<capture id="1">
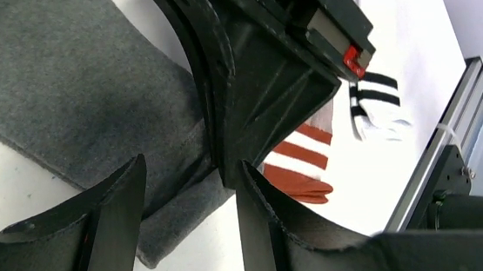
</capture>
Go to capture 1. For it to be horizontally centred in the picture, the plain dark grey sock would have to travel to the right.
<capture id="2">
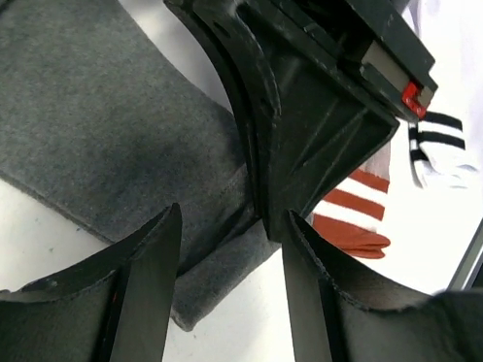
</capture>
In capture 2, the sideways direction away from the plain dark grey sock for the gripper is right.
